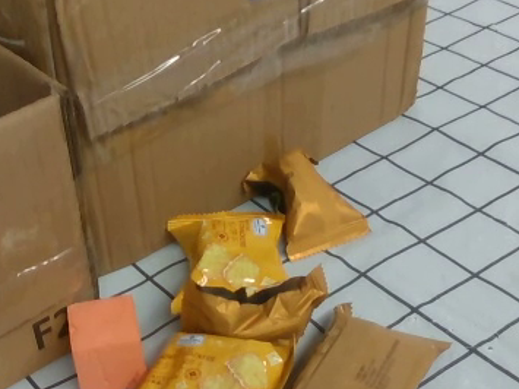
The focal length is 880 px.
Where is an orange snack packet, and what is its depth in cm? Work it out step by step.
Location: (323, 223)
Opposite edges: (278, 163), (332, 246)
Size in the image = √((332 − 278)² + (246 − 163)²) = 99 px
True size ≈ 6.3 cm
Depth = focal length × true size ÷ size in the image = 880 × 6.3 ÷ 99 = 56.0 cm
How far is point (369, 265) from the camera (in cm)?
52.3
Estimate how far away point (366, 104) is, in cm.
60.6
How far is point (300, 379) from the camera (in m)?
0.440
